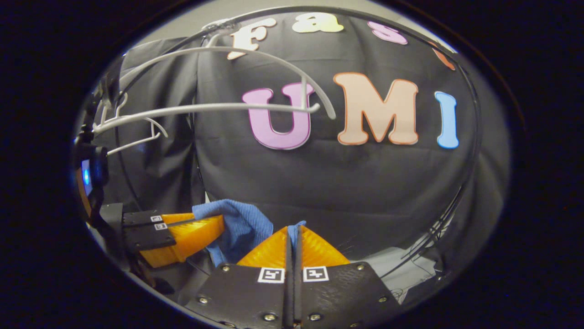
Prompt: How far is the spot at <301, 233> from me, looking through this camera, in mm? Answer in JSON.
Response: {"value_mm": 119}

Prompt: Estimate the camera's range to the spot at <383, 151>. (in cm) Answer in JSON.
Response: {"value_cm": 47.3}

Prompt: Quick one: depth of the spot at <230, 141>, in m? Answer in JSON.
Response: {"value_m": 0.623}

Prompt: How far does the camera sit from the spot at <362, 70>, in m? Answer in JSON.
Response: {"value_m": 0.374}

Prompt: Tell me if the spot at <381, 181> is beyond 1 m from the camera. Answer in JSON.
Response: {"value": false}

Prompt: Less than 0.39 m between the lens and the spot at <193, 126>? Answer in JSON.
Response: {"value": false}

